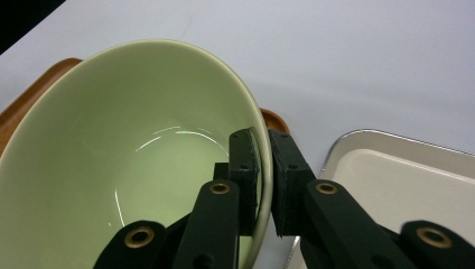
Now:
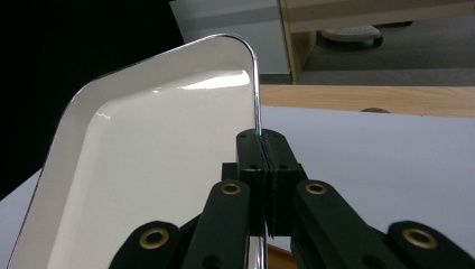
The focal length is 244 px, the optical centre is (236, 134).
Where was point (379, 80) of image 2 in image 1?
out of view
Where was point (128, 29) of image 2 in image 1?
out of view
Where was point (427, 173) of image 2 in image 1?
[376, 36]
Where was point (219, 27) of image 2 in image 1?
out of view
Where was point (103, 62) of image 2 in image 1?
out of view
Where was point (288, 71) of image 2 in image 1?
out of view
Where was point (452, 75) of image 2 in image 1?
out of view
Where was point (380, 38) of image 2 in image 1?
out of view
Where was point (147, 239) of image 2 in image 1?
on the gripper
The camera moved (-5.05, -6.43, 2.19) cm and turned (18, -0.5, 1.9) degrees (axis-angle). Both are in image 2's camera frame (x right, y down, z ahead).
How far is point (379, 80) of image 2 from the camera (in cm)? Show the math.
Match in image 1: out of view, so can't triangulate
Depth ≈ 135.5 cm
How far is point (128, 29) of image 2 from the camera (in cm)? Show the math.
Match in image 1: out of view, so can't triangulate
Depth ≈ 123.7 cm
